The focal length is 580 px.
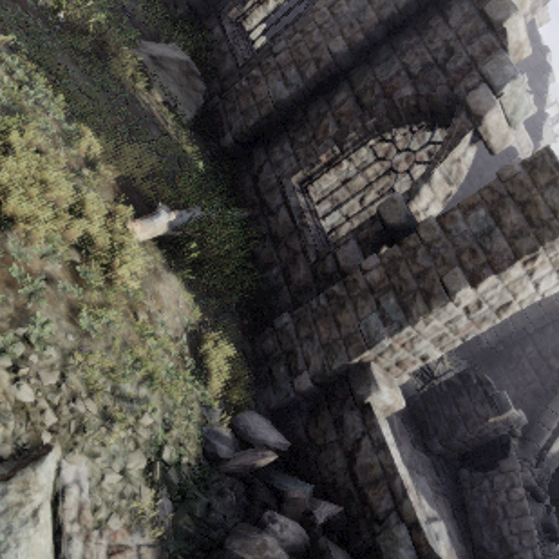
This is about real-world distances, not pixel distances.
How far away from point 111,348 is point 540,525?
1494 centimetres

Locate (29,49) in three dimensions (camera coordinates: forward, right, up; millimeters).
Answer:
(8021, -2903, 2668)

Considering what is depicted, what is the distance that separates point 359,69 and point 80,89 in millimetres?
4700

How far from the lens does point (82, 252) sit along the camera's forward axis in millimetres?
6730

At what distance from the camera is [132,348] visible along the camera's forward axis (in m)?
6.74

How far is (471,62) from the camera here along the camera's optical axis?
936cm

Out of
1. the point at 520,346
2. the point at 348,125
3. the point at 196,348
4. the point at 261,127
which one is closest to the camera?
the point at 196,348

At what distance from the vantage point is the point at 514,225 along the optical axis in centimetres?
741

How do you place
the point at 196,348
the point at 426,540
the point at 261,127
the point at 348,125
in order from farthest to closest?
the point at 261,127 → the point at 348,125 → the point at 196,348 → the point at 426,540

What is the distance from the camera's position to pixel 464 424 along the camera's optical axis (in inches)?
457

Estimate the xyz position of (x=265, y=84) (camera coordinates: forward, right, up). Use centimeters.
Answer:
(1167, -16, 356)

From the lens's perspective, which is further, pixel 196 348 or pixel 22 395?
pixel 196 348

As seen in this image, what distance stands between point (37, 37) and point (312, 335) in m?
5.27

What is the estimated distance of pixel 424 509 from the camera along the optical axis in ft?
32.7

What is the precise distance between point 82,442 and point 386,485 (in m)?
3.84

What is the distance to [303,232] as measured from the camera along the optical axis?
33.0ft

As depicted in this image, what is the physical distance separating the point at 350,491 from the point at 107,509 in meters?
3.40

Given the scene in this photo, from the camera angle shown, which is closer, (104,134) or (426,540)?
(426,540)

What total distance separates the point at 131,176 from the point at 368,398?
4.41 m

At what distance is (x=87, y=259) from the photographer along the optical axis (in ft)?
22.6

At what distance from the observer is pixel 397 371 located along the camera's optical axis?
342 inches

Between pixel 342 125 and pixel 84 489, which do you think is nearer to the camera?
pixel 84 489

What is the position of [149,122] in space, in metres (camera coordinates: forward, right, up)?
(10.07, -1.96, 2.39)
